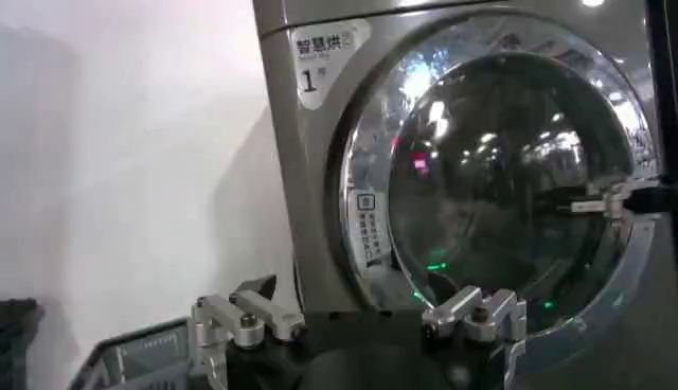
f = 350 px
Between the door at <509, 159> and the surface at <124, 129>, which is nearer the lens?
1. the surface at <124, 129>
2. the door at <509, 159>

2

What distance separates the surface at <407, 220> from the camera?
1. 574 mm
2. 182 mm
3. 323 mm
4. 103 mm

1

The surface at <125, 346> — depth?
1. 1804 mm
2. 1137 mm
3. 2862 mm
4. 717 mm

2

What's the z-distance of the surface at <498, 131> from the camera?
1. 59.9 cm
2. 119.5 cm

1

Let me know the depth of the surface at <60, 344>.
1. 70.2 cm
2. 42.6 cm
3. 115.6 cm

3

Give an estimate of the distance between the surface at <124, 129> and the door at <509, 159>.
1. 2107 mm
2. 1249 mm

2

